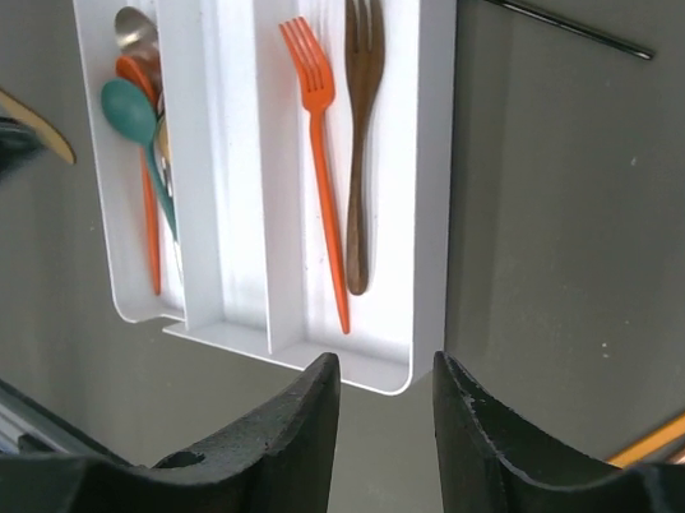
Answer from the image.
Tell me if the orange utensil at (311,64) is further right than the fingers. No
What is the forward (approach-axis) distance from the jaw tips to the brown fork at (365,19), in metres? Around 0.20 metres
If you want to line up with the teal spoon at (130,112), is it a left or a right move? Left
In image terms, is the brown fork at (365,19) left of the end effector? Yes
